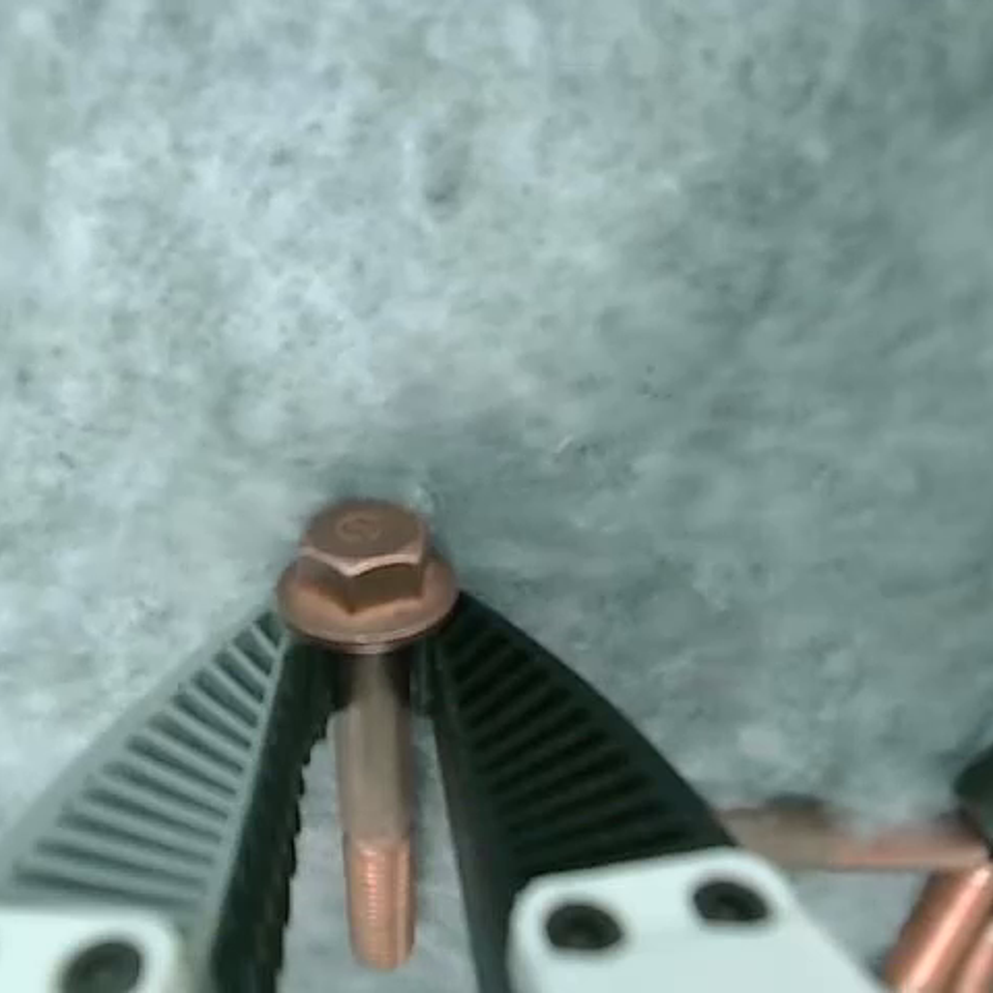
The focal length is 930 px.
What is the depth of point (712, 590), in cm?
12.2
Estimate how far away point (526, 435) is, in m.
0.11
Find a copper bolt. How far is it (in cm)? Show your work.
Location: (954, 909)
Endpoints: (915, 906), (976, 942)
Size in pixels = sqrt((976 - 915)^2 + (942 - 906)^2) = 71 px
Real size: about 1.0 cm
Distance from the camera = focal length * real size / size in pixels = 930 * 1.0 / 71 = 13.1 cm
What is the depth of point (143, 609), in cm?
12.0
